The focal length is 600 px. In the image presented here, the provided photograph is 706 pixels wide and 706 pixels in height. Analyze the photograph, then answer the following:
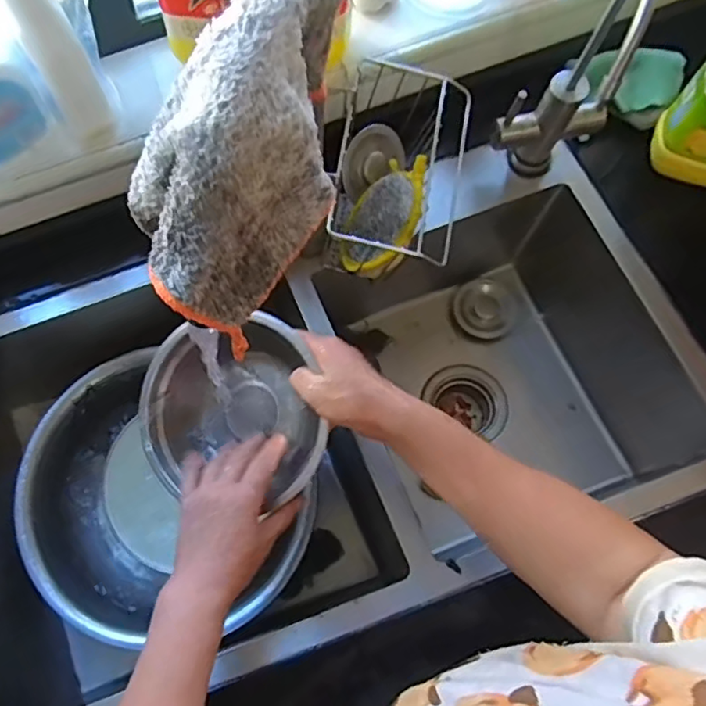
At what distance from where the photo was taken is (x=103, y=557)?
26.88 inches

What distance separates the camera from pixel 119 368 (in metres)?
0.699

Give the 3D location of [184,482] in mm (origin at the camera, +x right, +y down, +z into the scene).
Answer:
(-156, 118, 522)

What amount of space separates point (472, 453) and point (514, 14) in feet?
1.588

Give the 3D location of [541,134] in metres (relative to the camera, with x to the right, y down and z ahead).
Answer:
(0.187, -0.223, 0.658)

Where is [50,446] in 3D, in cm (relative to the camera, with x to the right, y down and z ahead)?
(-35.7, 10.9, 65.3)

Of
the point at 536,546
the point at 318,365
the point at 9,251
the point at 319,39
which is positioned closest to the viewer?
the point at 319,39

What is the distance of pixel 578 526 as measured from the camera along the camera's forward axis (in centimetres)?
42.8

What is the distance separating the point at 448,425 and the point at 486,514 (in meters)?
0.072

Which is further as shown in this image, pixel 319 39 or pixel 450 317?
pixel 450 317

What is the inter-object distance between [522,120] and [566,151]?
101 mm

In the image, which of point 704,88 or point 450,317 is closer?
point 704,88

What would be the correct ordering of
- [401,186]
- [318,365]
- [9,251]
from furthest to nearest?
[9,251] → [401,186] → [318,365]

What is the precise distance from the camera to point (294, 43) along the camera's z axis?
0.314 m

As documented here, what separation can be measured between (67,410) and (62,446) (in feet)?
0.153

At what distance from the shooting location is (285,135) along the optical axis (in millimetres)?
307

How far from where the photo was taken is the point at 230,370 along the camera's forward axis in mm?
574

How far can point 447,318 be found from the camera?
825 millimetres

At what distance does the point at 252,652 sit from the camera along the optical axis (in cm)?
55.0

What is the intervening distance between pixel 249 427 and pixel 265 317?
0.389 ft

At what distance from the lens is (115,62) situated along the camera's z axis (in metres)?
0.588

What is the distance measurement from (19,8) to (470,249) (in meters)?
0.598

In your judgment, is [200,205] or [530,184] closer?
[200,205]
